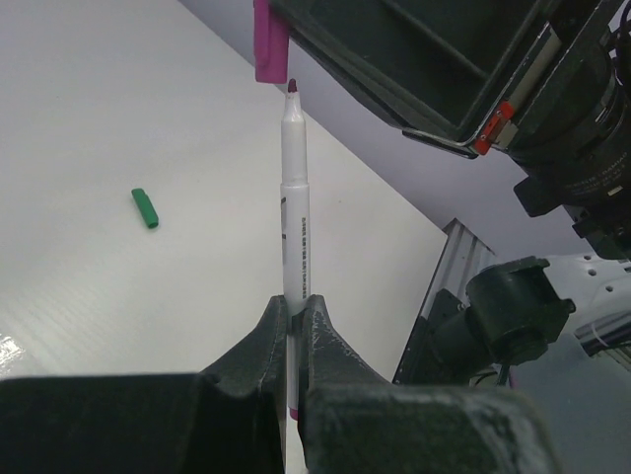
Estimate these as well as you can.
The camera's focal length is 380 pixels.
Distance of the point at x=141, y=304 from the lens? I'd estimate 31.0 cm.
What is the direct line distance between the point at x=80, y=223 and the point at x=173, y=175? ~11.4 cm
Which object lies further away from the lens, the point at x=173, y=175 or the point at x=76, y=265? Probably the point at x=173, y=175.
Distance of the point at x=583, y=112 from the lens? Close to 16.5 cm.
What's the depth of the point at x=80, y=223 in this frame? Close to 32.3 cm.
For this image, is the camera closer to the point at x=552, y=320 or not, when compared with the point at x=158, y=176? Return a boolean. True
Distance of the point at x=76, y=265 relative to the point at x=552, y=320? About 40.6 cm, straight-line.
